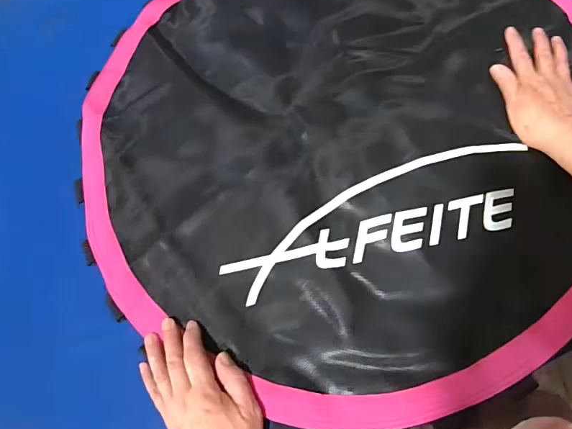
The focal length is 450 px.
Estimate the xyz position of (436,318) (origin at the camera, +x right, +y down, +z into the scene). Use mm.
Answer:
(145, 104, 411)

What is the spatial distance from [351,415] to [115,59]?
0.550 meters

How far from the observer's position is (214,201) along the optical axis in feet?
1.625

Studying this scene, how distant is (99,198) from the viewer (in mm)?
522

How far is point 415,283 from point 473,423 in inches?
6.82

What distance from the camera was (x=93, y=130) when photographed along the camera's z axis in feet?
1.760

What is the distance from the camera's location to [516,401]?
46.7 cm

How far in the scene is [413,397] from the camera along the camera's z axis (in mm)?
388

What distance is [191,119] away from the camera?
0.536 metres

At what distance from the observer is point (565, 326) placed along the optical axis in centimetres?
36.4

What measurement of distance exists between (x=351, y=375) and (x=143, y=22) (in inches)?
22.16

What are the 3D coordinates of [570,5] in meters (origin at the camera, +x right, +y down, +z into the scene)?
(0.395, -0.314, 0.496)

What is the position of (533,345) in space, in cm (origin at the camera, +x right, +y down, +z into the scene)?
(23.3, 13.3, 36.9)

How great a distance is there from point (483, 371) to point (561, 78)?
35.4 centimetres

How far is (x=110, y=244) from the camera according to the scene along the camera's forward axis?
1.665 feet

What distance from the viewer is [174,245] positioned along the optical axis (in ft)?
1.613
